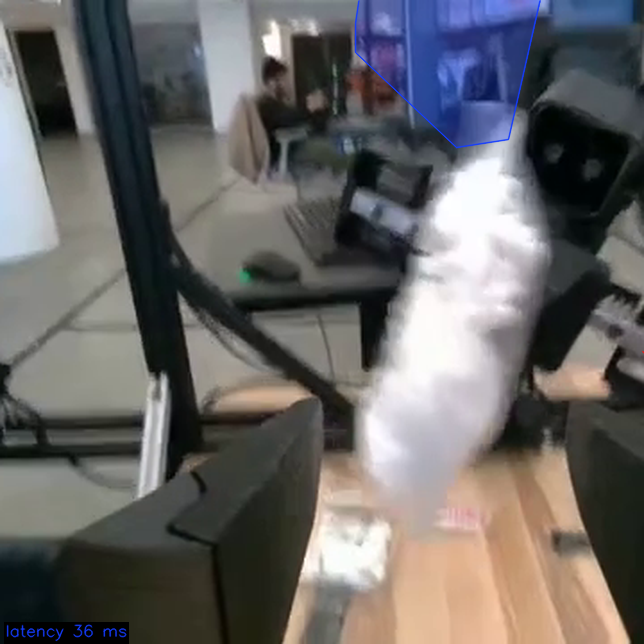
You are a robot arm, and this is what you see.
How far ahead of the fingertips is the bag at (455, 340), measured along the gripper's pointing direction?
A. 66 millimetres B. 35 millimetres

B

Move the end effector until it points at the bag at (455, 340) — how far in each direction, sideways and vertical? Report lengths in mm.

5 millimetres to the right; 2 millimetres up.

